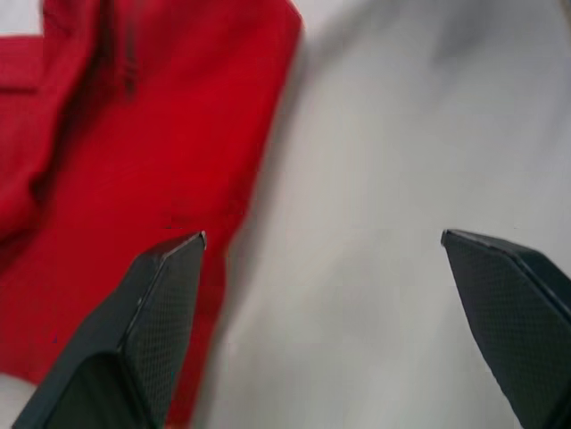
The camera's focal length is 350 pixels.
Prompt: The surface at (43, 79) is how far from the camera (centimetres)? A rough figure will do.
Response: 20

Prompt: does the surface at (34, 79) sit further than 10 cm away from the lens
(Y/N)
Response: Y

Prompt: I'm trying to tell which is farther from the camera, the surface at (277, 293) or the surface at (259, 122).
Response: surface at (259, 122)

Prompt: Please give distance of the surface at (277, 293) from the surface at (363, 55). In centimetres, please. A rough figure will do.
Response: 14

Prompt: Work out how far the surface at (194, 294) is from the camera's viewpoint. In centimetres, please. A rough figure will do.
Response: 9

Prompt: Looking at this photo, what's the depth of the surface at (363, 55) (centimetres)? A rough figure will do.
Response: 19

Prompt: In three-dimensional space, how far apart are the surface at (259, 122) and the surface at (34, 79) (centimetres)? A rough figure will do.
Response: 14

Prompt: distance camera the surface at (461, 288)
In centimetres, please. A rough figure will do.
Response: 9

